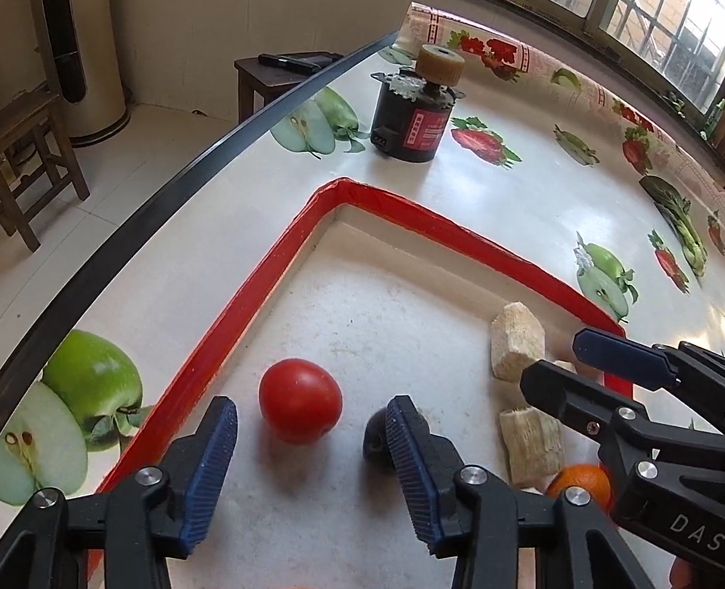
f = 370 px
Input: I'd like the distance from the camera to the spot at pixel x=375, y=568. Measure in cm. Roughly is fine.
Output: 12 centimeters
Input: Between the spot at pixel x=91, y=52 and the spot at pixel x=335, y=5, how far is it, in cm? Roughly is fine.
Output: 106 centimeters
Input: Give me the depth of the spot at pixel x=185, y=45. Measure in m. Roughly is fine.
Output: 1.24 meters
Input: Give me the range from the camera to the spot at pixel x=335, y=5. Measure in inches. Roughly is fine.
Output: 40 inches
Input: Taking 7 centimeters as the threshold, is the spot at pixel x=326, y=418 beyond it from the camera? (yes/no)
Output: Yes
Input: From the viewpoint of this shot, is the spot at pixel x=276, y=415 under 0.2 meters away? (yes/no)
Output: Yes
